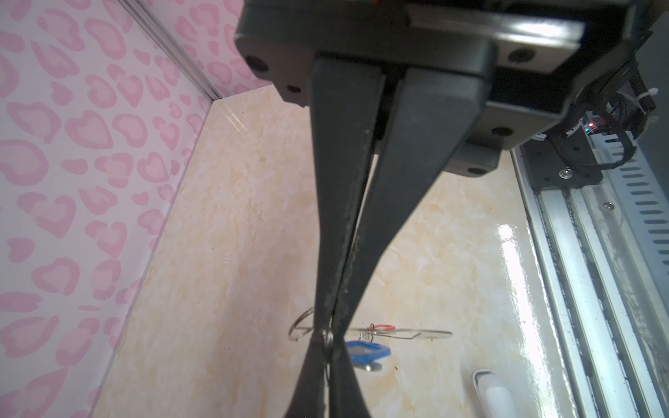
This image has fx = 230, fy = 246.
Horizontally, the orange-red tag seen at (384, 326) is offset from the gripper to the right.
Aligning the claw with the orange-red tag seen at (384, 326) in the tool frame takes 83 mm to the right and 189 mm down.
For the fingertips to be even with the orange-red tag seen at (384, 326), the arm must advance 155 mm.
